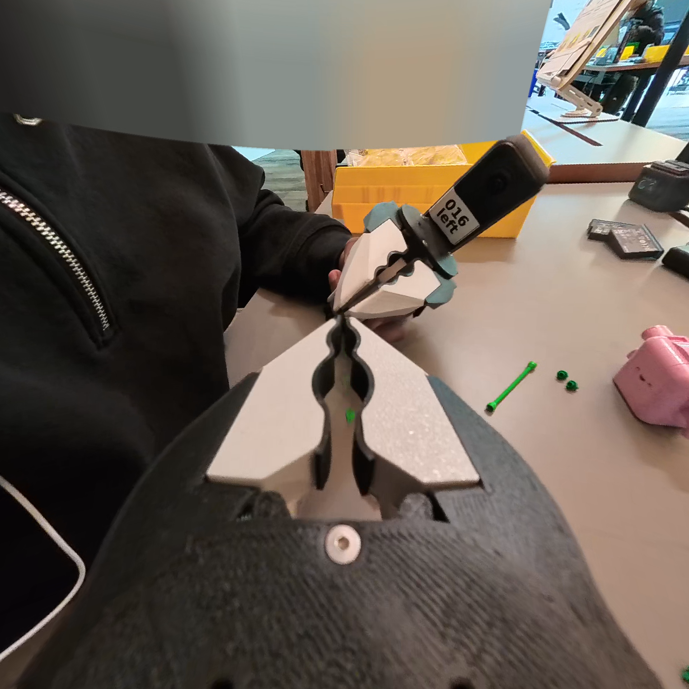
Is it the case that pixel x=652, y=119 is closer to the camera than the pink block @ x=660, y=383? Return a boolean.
false
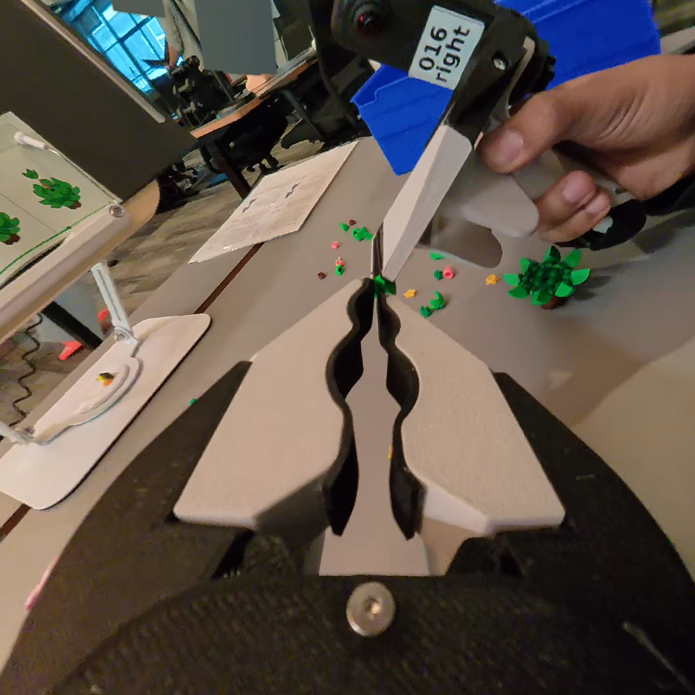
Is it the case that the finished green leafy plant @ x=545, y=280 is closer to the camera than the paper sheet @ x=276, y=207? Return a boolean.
true
